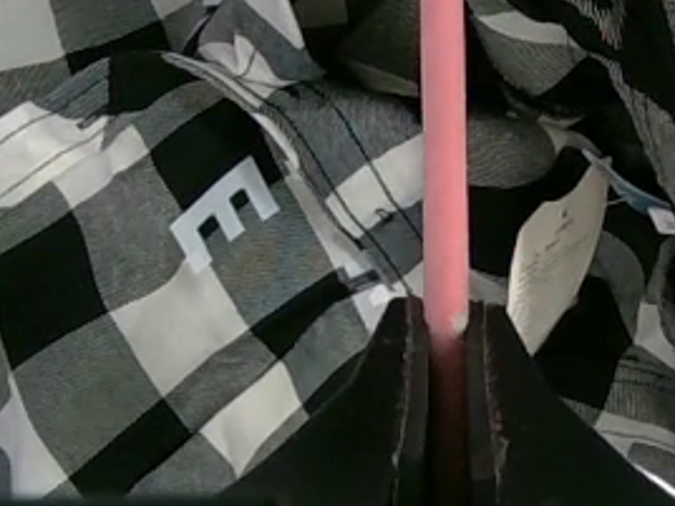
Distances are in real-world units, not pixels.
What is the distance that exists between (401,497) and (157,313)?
0.283 m

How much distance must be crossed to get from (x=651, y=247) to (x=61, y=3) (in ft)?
0.757

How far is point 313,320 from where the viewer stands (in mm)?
349

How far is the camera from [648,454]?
0.309 m

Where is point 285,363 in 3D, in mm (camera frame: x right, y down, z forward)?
(-17, 38, 346)

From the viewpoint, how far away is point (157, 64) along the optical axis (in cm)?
34.8

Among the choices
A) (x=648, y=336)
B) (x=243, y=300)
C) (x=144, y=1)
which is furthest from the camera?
(x=144, y=1)

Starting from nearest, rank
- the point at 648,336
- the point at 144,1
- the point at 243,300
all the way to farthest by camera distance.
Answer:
the point at 648,336 < the point at 243,300 < the point at 144,1

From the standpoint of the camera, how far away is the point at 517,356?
11.5cm

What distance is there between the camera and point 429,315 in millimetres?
130

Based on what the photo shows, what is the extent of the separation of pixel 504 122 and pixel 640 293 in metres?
0.086

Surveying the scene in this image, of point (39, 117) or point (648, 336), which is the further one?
point (39, 117)

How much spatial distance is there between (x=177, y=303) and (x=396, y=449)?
0.274 meters

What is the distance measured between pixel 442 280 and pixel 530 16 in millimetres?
86

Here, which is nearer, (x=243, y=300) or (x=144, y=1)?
(x=243, y=300)

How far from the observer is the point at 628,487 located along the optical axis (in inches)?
3.12

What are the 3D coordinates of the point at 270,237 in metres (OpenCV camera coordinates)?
(-0.022, -0.006, 0.350)

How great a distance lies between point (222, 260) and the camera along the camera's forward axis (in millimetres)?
359

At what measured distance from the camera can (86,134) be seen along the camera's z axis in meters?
0.356

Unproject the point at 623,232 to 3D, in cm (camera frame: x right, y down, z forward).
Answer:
(9.5, -0.7, 31.9)

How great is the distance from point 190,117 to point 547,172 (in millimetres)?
126

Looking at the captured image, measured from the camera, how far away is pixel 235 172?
1.128 ft
